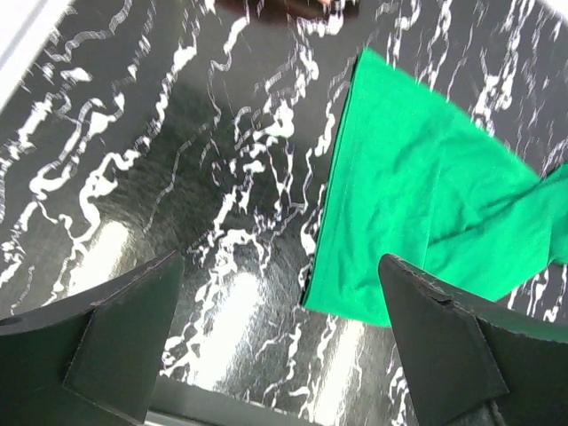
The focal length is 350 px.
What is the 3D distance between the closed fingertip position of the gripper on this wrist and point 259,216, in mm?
225

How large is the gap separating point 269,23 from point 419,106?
0.715 feet

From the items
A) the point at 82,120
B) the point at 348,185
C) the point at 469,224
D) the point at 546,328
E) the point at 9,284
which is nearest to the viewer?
the point at 546,328

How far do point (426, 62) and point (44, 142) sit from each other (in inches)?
18.17

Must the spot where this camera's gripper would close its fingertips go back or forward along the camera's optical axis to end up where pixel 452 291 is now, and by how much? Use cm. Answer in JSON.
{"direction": "back", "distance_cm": 5.0}

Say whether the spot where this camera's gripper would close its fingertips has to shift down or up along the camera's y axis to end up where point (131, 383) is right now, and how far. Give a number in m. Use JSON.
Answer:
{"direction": "down", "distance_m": 0.030}

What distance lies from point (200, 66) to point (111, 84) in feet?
0.30

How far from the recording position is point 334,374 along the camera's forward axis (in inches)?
15.12

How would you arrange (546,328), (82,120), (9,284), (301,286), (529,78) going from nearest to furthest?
1. (546,328)
2. (9,284)
3. (82,120)
4. (301,286)
5. (529,78)

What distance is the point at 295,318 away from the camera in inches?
14.77

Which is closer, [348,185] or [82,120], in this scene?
[82,120]

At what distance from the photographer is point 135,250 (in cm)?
32.9

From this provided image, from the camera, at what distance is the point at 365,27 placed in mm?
439

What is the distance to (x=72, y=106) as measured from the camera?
12.65 inches

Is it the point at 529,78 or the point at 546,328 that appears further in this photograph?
the point at 529,78

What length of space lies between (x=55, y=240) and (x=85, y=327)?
0.924ft

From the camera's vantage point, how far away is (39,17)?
1.047 ft

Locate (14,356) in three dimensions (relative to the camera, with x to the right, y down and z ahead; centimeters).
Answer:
(-4.5, 2.4, 5.8)

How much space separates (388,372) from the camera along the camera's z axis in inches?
15.99

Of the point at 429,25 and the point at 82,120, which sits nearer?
the point at 82,120

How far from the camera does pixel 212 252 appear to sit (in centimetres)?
35.3

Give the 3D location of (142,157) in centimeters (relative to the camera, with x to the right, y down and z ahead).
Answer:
(-14.0, -5.8, 33.8)

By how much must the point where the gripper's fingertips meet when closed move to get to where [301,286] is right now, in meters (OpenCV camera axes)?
(0.019, 0.057, 0.231)

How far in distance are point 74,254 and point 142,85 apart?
0.576 feet

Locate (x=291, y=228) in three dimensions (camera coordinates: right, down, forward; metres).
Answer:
(0.007, 0.013, 0.383)

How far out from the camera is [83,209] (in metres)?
0.32

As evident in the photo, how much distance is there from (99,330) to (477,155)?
51.7 cm
